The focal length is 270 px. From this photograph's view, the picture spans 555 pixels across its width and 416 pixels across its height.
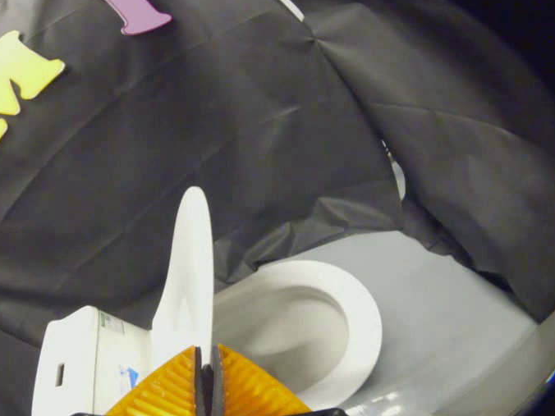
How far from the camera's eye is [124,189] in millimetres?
742

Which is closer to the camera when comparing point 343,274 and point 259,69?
point 343,274

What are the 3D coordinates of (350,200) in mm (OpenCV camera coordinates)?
(290, -40, 1022)

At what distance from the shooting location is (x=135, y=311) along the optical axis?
1046mm

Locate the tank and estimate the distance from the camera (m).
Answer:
[68,371], 0.277 m

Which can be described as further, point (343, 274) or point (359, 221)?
point (359, 221)

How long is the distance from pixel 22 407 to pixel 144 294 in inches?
37.34

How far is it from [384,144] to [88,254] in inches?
45.94

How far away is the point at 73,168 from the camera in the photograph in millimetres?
614

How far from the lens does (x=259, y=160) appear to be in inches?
36.53

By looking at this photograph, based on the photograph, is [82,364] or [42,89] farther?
[42,89]

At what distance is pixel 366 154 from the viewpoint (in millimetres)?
892

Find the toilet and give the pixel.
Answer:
[323,371]

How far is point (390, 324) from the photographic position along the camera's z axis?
26.34 inches

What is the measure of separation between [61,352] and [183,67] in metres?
0.898

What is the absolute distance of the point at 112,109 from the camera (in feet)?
1.958

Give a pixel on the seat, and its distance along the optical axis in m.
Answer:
(360, 330), 0.365 m

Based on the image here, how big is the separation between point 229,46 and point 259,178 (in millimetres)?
550

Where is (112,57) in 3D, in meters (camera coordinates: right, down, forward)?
(-0.397, -0.509, 0.510)

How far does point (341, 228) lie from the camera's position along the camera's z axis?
1057 mm

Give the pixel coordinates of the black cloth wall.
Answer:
(208,125)

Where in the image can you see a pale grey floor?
(438, 313)
